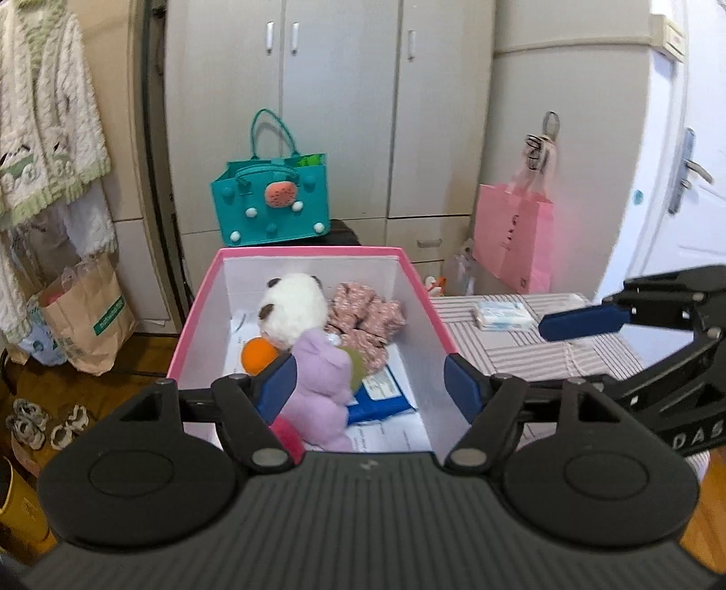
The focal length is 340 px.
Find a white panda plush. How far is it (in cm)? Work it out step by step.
Location: (295, 309)
Edges: (258, 321), (325, 298)
Size in pixels = √((325 − 258)² + (321 − 298)²) = 71 px
Real size ≈ 7.2 cm
Distance from the camera = focal length × real size ÷ size in pixels = 340 × 7.2 ÷ 71 = 34.5 cm
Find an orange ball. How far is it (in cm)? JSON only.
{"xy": [257, 356], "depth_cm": 31.4}
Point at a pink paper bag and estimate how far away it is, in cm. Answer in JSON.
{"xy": [513, 236], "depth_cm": 89.7}
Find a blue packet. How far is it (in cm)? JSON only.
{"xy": [386, 400], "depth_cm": 30.9}
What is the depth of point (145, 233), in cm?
104.3
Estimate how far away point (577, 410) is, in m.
0.072
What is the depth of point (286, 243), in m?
0.911
